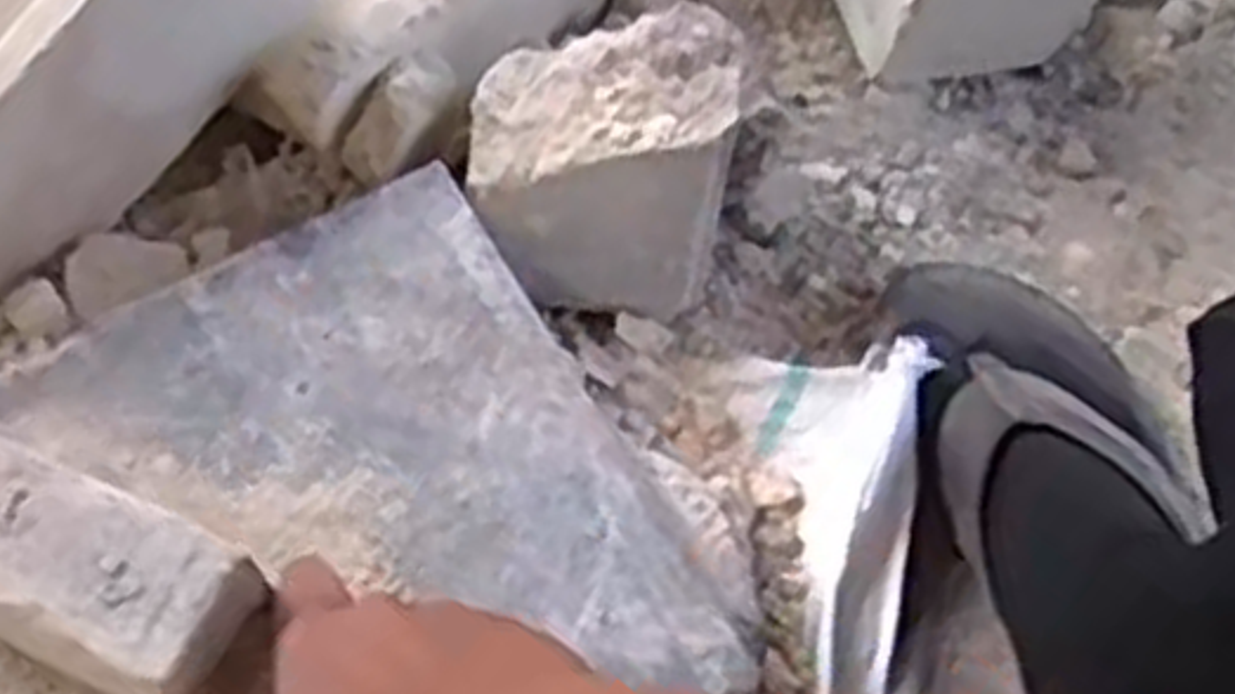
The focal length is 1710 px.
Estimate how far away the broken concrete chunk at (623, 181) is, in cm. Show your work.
Opposite edges: (672, 2), (672, 321)
True size ~ 13.5 cm
Size in pixels = 321 - 2 = 319 px
Depth = focal length * true size / size in pixels = 1710 * 13.5 / 319 = 72.4 cm
